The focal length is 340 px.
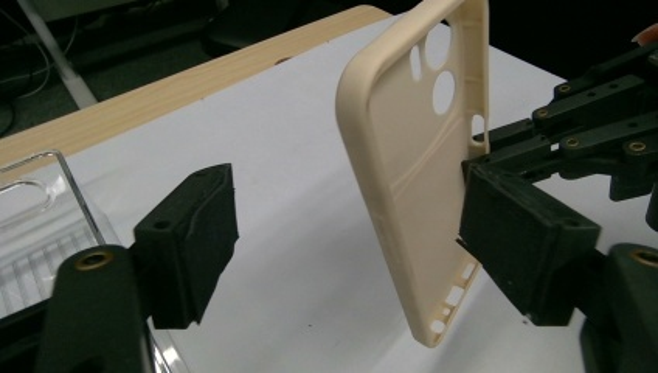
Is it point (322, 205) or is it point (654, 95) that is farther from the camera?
point (322, 205)

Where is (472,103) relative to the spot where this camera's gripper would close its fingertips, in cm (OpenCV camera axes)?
(5.6, -4.0, 4.1)

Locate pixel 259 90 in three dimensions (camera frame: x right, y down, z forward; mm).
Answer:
(-83, -115, 406)

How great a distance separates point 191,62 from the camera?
5.064ft

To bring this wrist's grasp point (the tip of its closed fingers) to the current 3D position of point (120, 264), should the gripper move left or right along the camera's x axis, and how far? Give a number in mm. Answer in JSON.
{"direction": "left", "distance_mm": 52}

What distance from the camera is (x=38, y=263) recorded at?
256 mm

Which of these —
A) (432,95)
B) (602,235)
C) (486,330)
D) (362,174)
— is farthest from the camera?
(602,235)

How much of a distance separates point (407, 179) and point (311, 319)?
15.3 centimetres

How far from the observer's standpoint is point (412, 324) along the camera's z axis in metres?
0.169

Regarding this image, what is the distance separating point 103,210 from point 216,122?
140 millimetres

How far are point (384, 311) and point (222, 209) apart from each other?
0.192m

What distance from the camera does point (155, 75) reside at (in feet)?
4.816

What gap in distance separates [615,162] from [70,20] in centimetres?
194.6

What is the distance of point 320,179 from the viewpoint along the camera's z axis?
1.065 feet

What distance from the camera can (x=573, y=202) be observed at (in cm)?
32.2

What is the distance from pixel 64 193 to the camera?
29.9 centimetres

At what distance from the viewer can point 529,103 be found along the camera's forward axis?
42.0 cm

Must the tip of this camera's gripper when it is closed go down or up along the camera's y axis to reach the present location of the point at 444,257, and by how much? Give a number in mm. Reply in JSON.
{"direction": "down", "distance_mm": 37}

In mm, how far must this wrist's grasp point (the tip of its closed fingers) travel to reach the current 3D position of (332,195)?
202

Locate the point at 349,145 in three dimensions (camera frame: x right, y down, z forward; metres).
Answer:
(0.006, -0.012, 0.099)

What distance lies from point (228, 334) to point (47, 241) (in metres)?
0.171

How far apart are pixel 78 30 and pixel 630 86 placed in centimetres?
204.7

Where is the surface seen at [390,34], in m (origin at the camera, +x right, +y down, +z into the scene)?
(0.018, -0.044, 0.098)

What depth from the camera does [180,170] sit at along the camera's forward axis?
32.3 cm

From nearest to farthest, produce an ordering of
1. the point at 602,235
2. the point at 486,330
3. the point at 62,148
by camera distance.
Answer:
the point at 486,330 → the point at 602,235 → the point at 62,148

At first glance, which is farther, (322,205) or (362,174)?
(322,205)

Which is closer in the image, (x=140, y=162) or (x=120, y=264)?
(x=120, y=264)
